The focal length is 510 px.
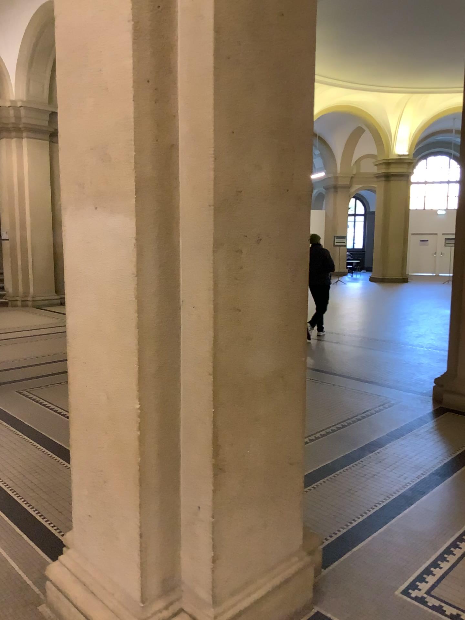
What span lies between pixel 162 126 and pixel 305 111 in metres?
0.55

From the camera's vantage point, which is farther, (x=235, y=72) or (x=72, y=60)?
(x=72, y=60)

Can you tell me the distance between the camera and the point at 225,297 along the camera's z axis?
1.80 meters

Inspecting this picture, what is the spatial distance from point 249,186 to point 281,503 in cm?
129

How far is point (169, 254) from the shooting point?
1.84 meters

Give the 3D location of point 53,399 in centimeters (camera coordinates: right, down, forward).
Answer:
(-170, 92, 489)

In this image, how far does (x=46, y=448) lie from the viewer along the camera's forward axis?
3.92 meters

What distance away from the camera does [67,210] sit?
195 centimetres

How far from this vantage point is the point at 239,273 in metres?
1.83

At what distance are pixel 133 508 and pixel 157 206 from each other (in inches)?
43.4

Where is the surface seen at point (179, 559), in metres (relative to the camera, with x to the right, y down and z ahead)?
(-0.20, 0.97, 1.94)

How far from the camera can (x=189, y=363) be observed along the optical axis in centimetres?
182

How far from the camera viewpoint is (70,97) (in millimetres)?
1936

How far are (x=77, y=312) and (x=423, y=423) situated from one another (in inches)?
138

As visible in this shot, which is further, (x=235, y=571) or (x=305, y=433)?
(x=305, y=433)

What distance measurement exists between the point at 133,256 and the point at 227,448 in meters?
0.77

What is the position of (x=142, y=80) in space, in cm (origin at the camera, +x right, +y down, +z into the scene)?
(-29, -73, 169)

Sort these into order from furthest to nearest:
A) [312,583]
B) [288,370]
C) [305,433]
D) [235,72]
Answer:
[305,433]
[312,583]
[288,370]
[235,72]

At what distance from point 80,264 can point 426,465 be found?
2965mm

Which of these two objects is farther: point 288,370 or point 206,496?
point 288,370

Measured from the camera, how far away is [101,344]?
1960 mm

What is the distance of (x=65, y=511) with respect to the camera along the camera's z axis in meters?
3.03

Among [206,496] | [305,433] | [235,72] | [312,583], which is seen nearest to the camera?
[235,72]
